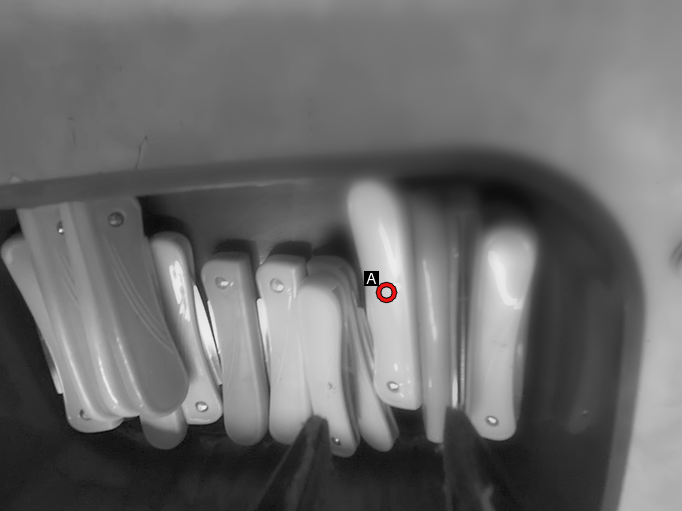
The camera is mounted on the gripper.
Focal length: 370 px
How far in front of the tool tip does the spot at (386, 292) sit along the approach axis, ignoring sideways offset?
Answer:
0.062 meters
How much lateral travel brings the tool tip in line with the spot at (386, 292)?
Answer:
0.002 meters to the left
